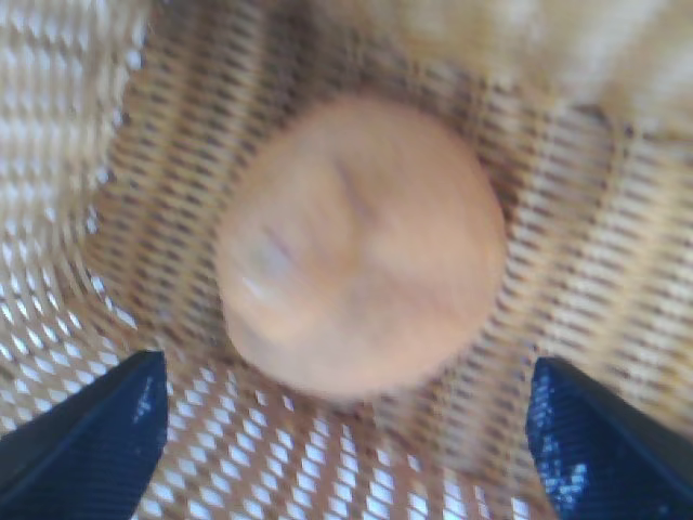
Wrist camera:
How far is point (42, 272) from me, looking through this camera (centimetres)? 19.1 cm
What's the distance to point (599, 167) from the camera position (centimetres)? 16.0 cm
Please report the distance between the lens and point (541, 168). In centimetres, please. 16.3 cm
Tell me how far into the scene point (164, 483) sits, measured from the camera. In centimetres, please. 15.2 cm
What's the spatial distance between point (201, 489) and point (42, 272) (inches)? 3.7 in
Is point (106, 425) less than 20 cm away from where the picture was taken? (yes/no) yes
